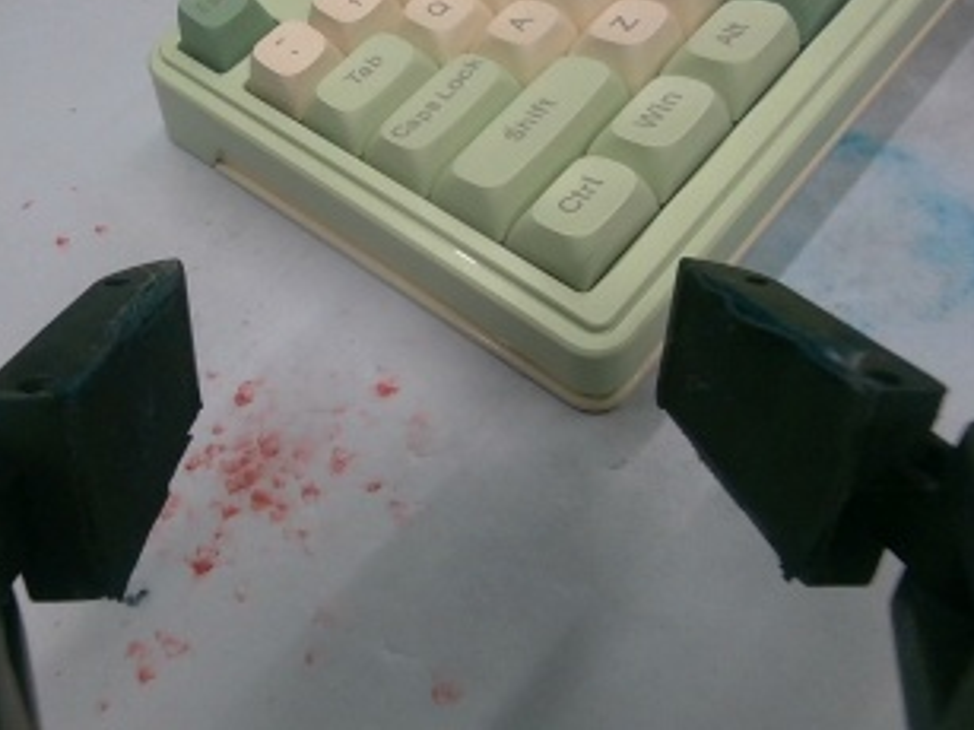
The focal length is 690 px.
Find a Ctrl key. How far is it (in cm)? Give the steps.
Pixel: (591, 214)
Edge pixels: (544, 268), (628, 168)
Size in pixels = sqrt((628 - 544)^2 + (268 - 168)^2) = 131 px
Real size ≈ 2.2 cm
Depth = focal length * real size / size in pixels = 690 * 2.2 / 131 = 11.6 cm
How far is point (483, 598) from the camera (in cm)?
11.9
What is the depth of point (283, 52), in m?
0.150
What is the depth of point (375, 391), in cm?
14.4
